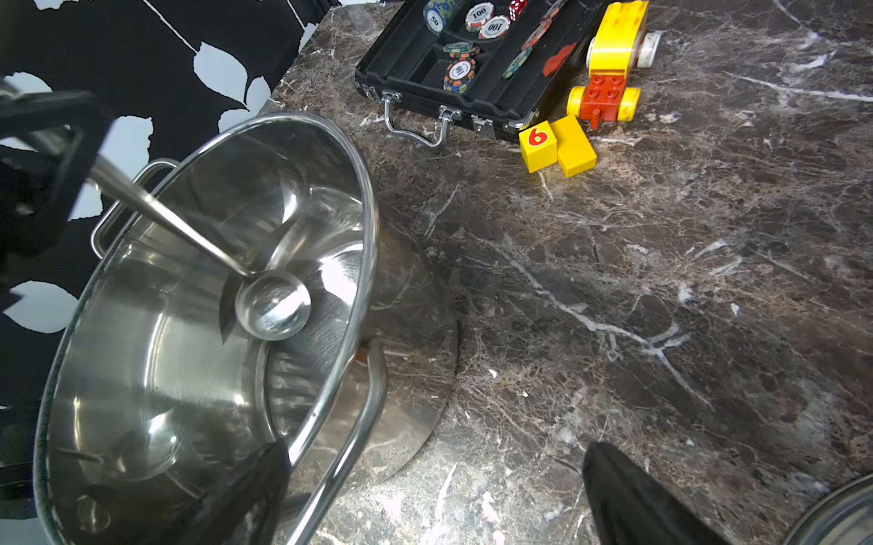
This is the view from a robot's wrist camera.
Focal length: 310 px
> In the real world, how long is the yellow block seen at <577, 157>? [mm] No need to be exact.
~59 mm.
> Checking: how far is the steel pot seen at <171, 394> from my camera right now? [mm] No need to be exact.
~265 mm.
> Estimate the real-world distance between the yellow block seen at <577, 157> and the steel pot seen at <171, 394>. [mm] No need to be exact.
~420 mm.
